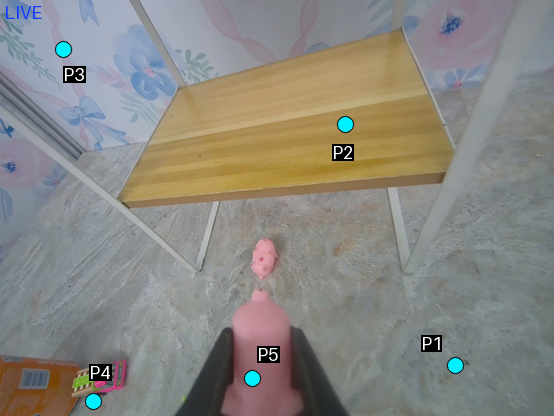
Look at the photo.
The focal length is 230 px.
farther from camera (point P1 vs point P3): point P3
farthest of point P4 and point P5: point P4
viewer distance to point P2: 8 inches
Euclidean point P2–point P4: 17 inches
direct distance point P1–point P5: 10 inches
